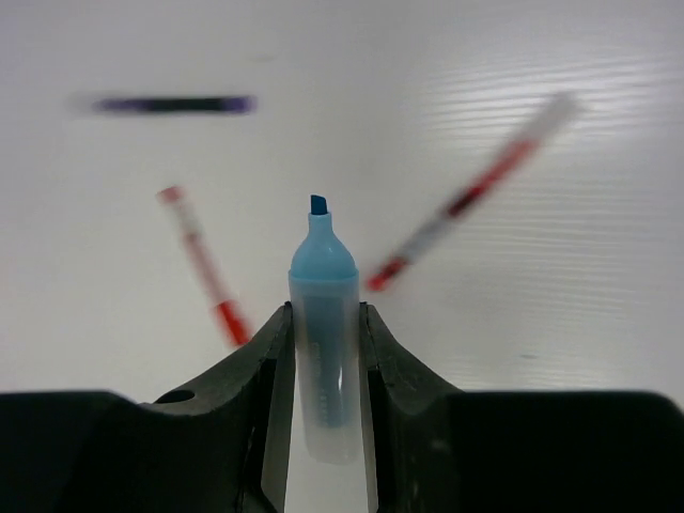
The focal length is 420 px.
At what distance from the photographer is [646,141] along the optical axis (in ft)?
0.66

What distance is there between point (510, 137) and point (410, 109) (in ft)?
0.18

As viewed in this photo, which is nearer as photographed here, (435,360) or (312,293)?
(312,293)

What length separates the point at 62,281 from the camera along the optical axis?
0.32 metres

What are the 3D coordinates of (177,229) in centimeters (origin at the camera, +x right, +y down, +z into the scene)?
(-11.1, -2.0, 28.1)

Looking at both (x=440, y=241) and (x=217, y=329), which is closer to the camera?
(x=440, y=241)

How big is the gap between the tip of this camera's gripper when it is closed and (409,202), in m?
0.11

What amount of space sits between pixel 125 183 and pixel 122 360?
0.13 metres

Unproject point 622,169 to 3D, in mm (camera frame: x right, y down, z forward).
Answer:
(136, -44, 205)

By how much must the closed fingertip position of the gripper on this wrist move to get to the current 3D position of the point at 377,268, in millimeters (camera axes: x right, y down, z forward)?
(25, -14, 97)

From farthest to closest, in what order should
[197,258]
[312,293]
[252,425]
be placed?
[197,258], [312,293], [252,425]

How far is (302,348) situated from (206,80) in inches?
7.78

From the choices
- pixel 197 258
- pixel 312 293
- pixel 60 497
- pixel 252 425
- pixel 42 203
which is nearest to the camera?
pixel 60 497

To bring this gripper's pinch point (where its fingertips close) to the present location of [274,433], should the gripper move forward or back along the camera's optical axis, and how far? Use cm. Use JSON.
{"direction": "back", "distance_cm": 5.6}

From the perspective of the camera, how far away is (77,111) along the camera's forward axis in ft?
0.96

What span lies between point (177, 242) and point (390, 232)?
144 mm

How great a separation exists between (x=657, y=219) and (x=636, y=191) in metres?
0.02

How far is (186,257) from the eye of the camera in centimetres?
28.2

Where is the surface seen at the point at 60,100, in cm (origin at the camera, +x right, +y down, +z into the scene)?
(-20.1, -11.2, 29.5)

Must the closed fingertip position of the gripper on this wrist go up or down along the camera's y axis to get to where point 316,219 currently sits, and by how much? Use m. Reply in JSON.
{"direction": "up", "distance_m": 0.031}

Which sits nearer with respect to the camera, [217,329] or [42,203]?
[217,329]

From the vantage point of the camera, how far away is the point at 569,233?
21.5 centimetres

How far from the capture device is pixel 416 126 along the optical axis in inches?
9.04

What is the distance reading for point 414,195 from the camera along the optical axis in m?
0.23

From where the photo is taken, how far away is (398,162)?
23.5 centimetres

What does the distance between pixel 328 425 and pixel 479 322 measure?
0.378ft

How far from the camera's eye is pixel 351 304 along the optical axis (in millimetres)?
138
